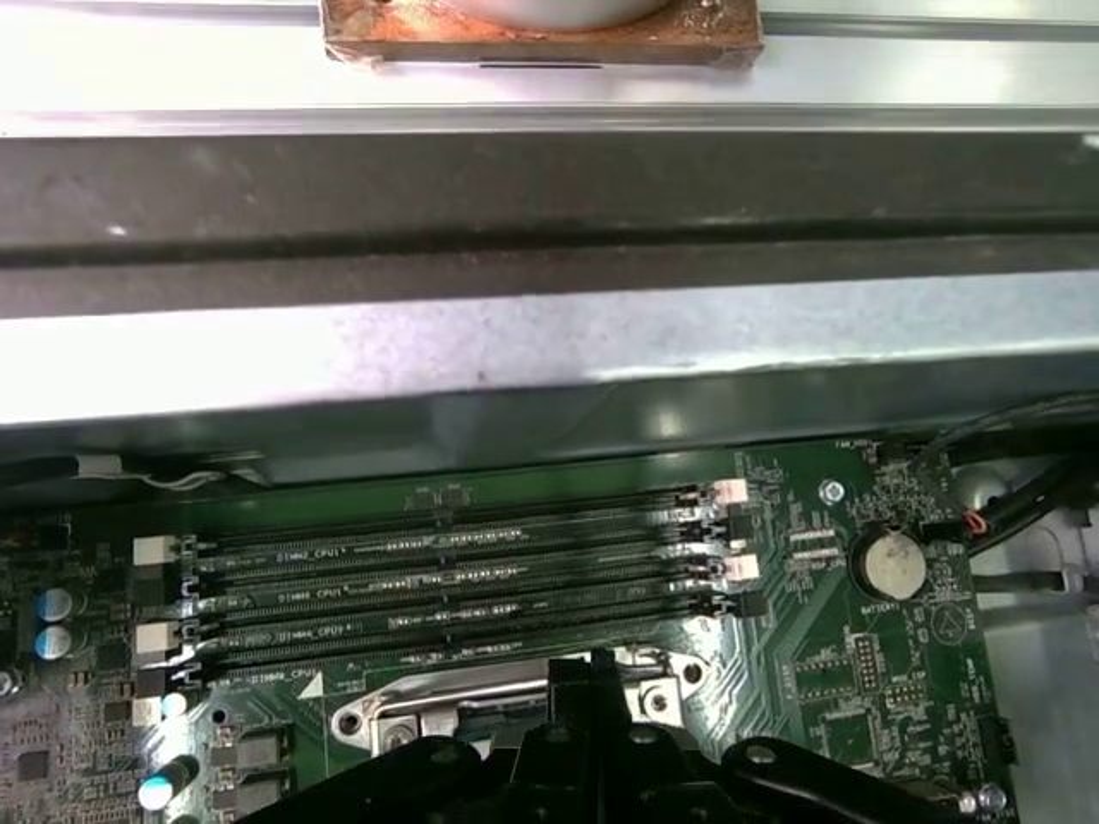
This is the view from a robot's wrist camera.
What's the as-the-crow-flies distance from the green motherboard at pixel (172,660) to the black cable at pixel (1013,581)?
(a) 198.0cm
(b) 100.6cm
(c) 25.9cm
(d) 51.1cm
(c)
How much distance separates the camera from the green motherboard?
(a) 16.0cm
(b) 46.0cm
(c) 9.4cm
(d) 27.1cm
(a)
